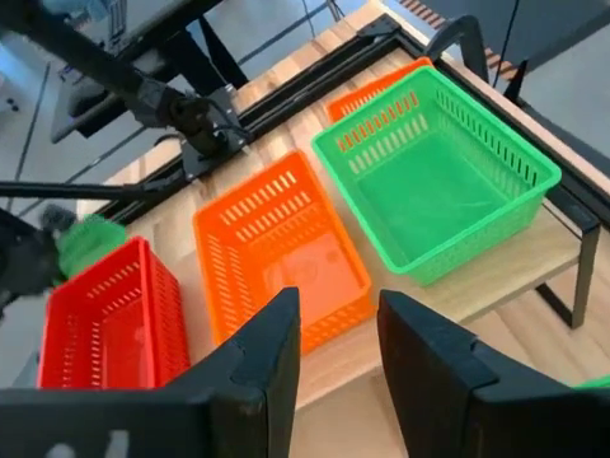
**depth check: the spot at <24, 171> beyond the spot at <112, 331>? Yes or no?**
yes

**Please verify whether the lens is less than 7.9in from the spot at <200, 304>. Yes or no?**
no

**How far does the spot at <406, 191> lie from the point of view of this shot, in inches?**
13.3in

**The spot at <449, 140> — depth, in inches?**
13.4in

